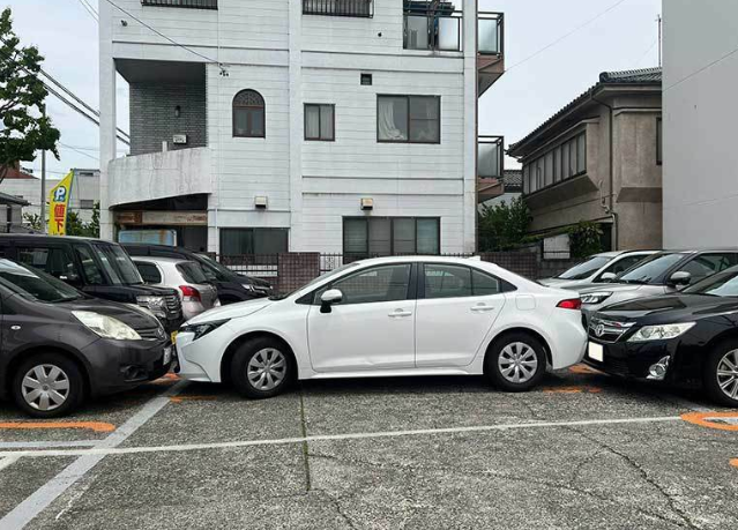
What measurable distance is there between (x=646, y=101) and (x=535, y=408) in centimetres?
1515

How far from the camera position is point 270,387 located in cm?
596

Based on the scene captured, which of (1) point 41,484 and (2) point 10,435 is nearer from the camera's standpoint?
(1) point 41,484

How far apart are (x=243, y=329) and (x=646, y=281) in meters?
6.00

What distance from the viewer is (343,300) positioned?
6.12 meters

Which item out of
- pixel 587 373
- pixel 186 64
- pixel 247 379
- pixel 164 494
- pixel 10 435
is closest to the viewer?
pixel 164 494

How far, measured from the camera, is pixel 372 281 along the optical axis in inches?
245

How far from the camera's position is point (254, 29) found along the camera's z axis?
55.1ft

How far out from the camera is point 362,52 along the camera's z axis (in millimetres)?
17016

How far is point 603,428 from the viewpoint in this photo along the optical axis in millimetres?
5020

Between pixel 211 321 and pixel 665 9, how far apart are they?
15848 mm

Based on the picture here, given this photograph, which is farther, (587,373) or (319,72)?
(319,72)

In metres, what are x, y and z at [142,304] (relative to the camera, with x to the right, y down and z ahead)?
(-3.05, 0.53, 7.75)

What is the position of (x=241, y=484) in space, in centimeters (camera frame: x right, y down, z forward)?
(-84, 146, 382)

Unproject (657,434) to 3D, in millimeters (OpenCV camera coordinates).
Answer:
(2432, 1430, 4848)

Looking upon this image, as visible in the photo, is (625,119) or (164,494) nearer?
(164,494)

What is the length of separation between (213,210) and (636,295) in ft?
39.8

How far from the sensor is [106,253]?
817cm

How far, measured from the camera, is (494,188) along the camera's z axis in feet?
59.7

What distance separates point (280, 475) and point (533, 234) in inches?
860

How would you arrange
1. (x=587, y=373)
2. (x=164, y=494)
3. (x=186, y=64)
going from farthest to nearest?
1. (x=186, y=64)
2. (x=587, y=373)
3. (x=164, y=494)

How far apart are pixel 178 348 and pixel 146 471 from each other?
7.15ft

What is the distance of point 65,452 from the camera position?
4.50 m
